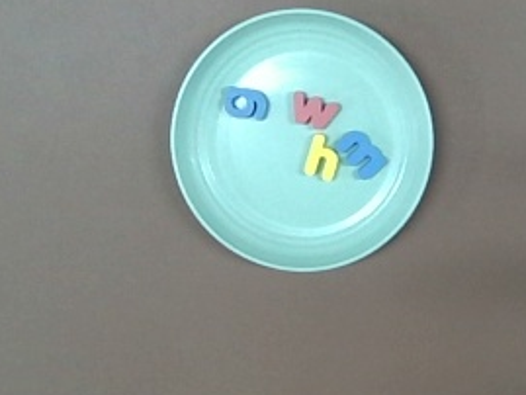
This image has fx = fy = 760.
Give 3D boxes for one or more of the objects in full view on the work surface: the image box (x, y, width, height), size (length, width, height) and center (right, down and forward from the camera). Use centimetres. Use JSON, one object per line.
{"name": "mint green plate", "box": [170, 10, 264, 262], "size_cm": [19.5, 19.5, 2.1], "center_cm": [3.1, -4.2, 59.4]}

